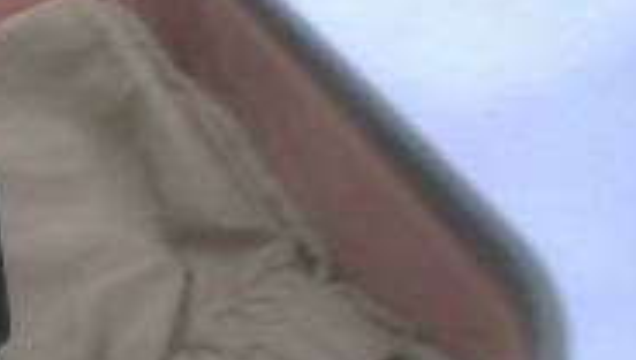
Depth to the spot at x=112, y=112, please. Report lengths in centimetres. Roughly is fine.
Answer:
26 centimetres
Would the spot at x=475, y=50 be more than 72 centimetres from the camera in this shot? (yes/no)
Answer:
No
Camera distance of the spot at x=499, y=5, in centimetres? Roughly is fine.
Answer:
41 centimetres
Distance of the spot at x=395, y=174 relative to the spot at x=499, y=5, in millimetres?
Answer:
255 millimetres
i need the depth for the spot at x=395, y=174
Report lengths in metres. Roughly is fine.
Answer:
0.18 metres
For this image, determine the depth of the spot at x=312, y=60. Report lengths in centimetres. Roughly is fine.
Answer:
21 centimetres
